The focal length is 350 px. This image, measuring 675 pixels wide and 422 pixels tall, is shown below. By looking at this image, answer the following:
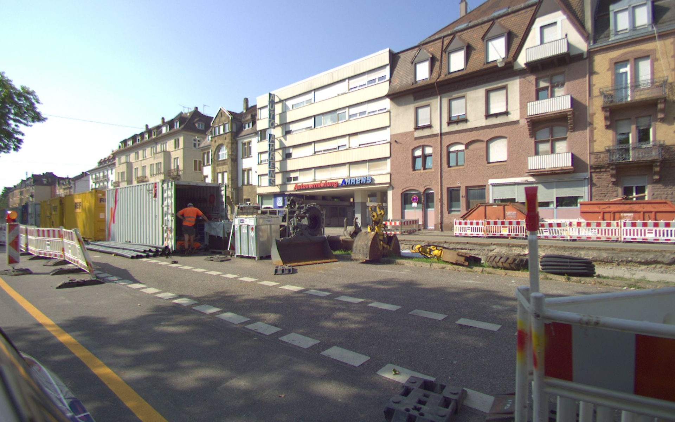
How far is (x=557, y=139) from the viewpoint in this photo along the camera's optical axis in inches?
920

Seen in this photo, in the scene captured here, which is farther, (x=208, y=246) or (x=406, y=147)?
(x=406, y=147)

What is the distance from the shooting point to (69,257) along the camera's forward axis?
397 inches

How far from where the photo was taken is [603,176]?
854 inches

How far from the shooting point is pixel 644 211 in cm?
1706

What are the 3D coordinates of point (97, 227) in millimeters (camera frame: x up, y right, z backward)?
(-867, -12065, -18011)

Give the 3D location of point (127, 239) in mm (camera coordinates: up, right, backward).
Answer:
(-1210, -8659, -14832)

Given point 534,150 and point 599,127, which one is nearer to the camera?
point 599,127

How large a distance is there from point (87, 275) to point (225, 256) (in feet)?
12.8

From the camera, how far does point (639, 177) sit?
68.0 ft

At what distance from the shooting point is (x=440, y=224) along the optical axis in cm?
2841

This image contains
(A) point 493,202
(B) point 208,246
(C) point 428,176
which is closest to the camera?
(B) point 208,246

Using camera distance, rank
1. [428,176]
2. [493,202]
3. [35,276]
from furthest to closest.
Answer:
[428,176]
[493,202]
[35,276]

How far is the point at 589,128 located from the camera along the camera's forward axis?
2211 centimetres

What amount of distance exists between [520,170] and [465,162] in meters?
3.91

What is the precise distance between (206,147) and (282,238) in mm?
44974

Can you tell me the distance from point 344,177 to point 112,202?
22.7 meters

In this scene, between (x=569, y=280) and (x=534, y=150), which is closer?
(x=569, y=280)

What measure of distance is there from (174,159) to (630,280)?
63.7 meters

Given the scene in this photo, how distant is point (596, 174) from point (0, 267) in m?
29.0

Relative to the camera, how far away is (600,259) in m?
12.3

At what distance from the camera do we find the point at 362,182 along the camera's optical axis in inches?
1315

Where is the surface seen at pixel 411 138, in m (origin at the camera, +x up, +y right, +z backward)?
(6.00, 6.83, -30.35)
